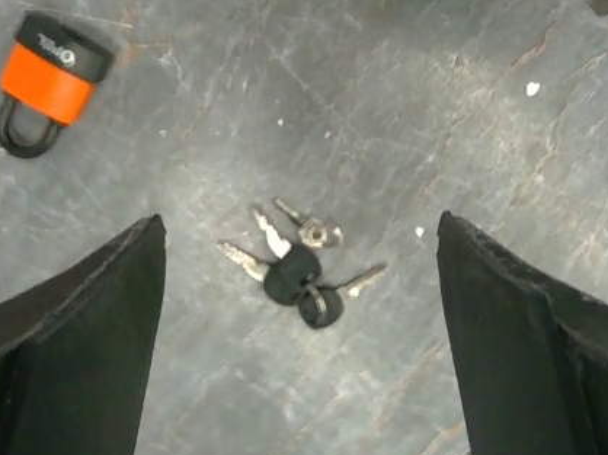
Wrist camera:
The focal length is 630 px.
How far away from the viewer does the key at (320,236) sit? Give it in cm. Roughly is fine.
34 cm

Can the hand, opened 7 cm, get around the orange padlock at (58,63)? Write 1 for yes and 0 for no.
1

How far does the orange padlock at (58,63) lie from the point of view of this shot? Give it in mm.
308 mm

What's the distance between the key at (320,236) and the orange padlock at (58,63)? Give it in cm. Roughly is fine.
16 cm

